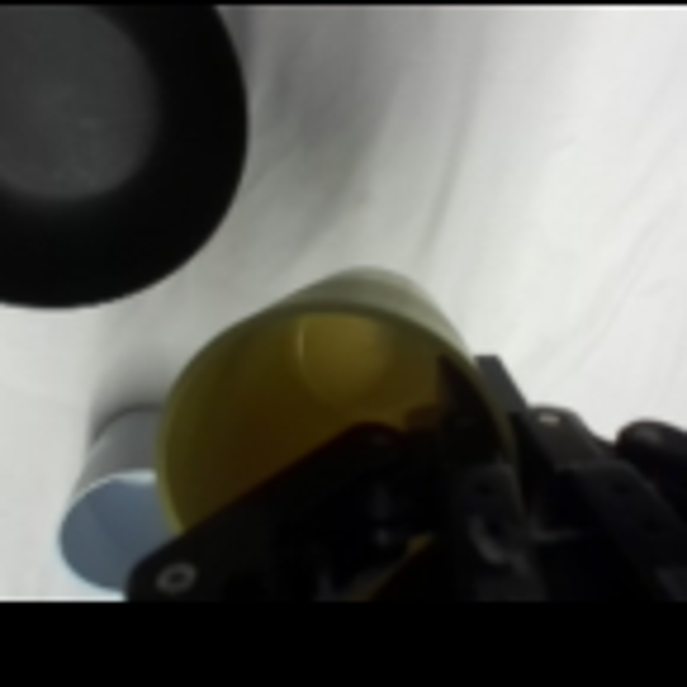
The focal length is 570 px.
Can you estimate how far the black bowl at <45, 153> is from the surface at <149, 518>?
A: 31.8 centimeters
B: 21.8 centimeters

B

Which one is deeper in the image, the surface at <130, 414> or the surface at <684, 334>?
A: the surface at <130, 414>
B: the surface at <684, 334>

B

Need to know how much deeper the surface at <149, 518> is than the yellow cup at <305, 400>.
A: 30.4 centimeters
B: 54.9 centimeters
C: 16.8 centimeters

C

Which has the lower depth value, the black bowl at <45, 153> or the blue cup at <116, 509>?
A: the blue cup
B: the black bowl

B

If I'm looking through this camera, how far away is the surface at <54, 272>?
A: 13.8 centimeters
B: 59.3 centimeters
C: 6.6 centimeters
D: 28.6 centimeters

D

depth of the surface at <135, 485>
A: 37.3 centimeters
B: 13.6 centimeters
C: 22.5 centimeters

A

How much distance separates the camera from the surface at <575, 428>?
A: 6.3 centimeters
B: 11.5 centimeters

B

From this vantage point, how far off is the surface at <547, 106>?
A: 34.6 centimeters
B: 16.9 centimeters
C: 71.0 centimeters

A

